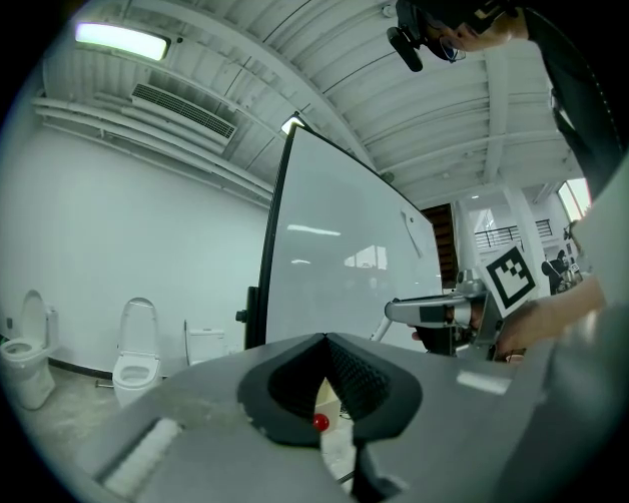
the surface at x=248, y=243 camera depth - 202.2 cm
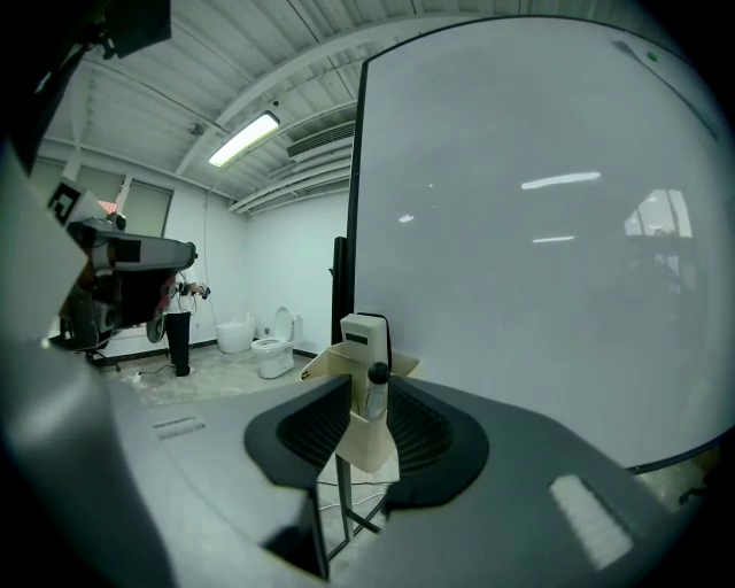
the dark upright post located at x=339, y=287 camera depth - 28.3 cm
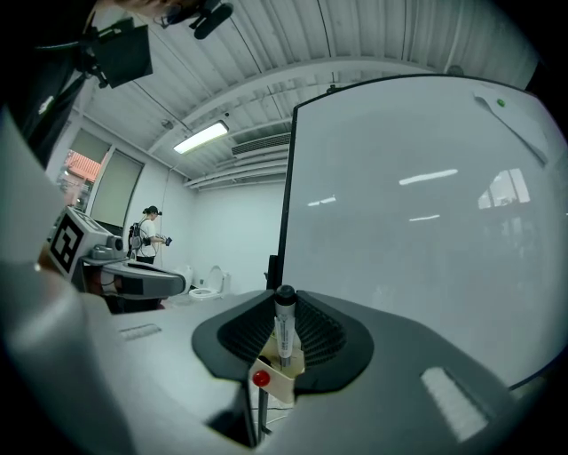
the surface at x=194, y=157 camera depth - 242.7 cm
